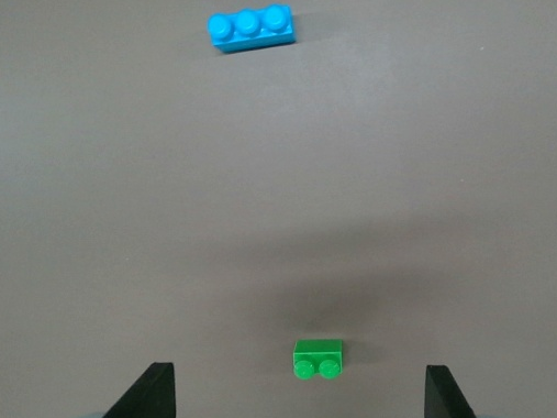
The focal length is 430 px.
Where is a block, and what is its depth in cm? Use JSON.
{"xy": [251, 28], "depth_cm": 47.6}
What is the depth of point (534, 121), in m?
0.528
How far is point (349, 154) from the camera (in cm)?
54.3
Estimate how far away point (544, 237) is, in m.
0.553
